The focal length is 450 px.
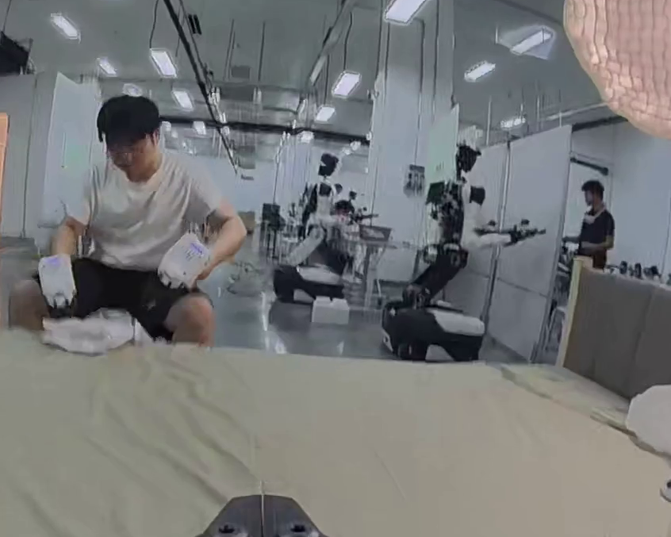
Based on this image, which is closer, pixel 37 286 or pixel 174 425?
pixel 174 425

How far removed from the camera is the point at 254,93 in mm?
7486

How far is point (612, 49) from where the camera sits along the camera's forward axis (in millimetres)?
1374

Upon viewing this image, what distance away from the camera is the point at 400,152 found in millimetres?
6203

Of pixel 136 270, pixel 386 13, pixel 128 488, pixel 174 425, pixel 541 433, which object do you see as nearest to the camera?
pixel 128 488

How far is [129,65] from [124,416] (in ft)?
25.504

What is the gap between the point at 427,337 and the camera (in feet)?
9.512

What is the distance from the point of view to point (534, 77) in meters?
7.095

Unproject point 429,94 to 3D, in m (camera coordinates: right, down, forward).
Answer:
(1.417, -2.520, 6.235)

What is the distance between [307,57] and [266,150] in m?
1.829

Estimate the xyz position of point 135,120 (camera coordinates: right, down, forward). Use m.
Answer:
(-0.600, -0.471, 1.248)

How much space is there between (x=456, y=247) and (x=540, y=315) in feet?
2.630

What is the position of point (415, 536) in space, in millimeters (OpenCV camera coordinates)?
(115, 343, 514)

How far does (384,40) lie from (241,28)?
96.33 inches

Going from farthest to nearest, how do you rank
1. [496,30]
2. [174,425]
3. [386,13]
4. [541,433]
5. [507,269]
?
1. [496,30]
2. [386,13]
3. [507,269]
4. [541,433]
5. [174,425]

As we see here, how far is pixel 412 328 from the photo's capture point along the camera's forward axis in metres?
2.942

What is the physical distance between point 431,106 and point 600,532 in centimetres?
640.4

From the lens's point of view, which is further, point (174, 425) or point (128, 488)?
point (174, 425)

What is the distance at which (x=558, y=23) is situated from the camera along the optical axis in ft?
21.193

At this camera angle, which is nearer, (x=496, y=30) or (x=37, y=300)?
(x=37, y=300)

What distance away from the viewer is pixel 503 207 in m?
3.783

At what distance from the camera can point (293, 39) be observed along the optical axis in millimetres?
7025

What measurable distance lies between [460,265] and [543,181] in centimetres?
94.6
